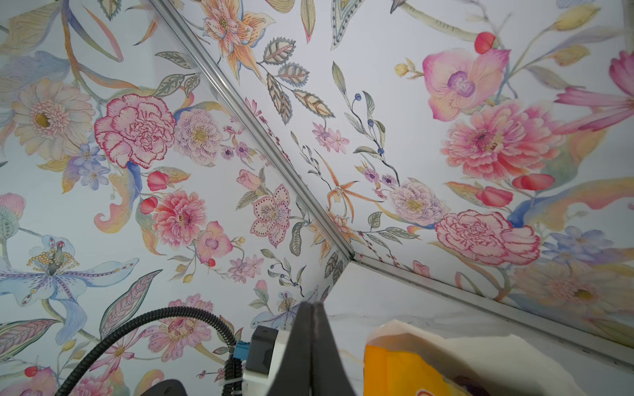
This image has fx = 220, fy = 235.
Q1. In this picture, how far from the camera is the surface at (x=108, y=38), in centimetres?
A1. The surface at (x=108, y=38) sits about 49.0 centimetres away.

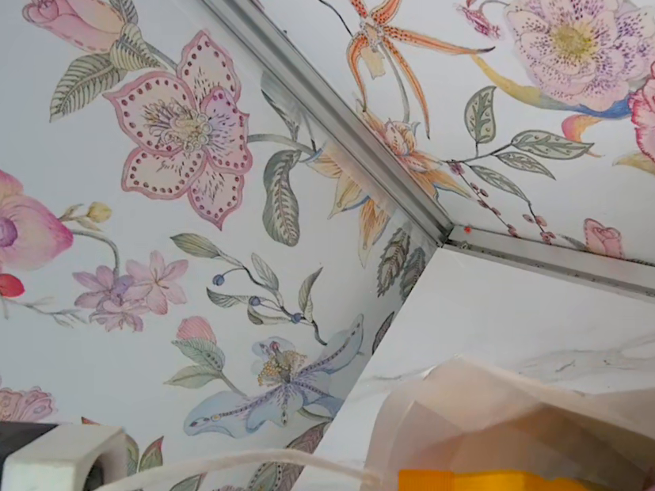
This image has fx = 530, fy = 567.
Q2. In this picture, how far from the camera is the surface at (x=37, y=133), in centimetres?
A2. The surface at (x=37, y=133) sits about 56.5 centimetres away.

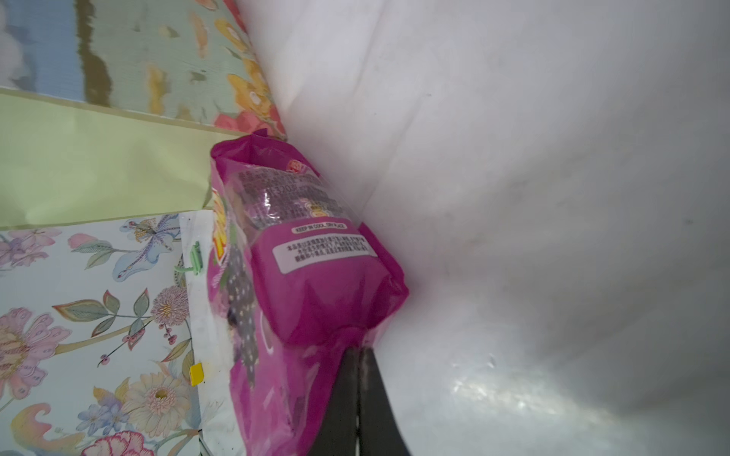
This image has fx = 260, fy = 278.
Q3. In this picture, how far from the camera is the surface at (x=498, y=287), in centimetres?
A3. The surface at (x=498, y=287) sits about 10.4 centimetres away.

